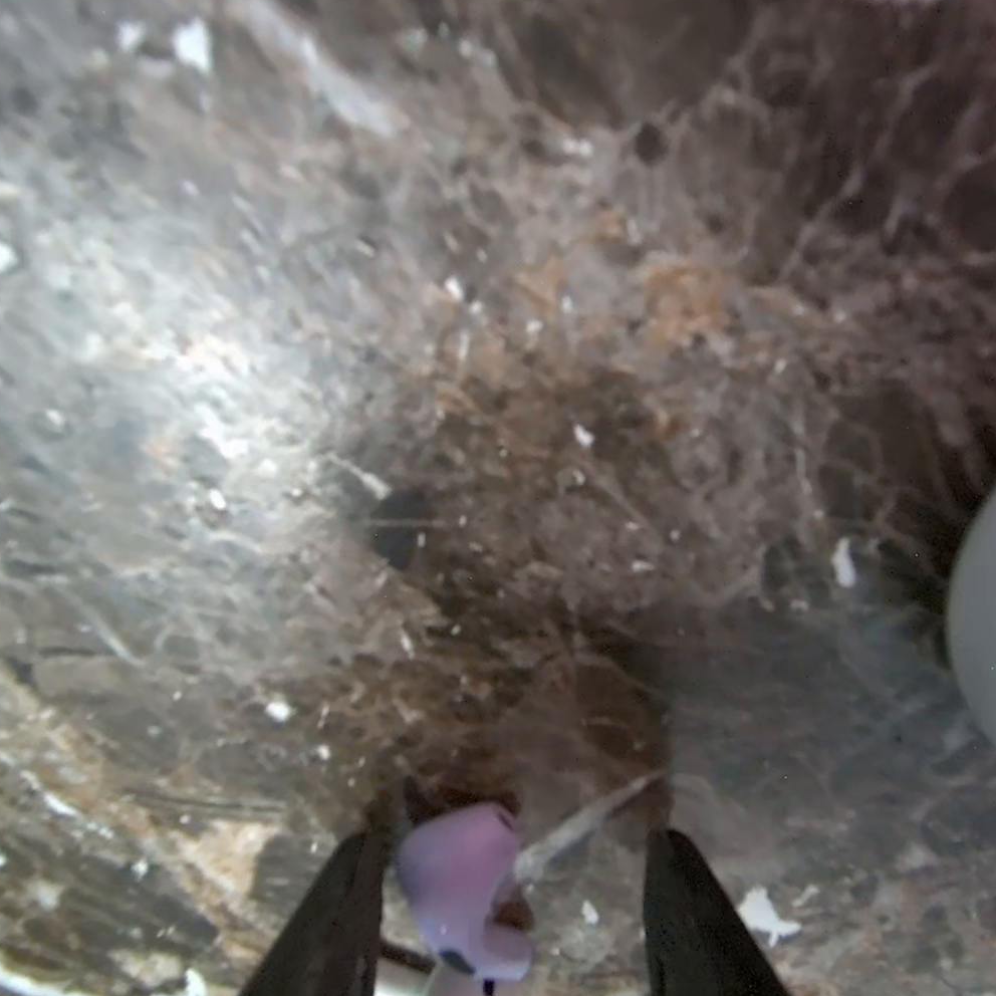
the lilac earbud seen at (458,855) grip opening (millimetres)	14
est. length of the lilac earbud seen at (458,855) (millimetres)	22
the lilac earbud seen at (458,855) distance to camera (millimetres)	92
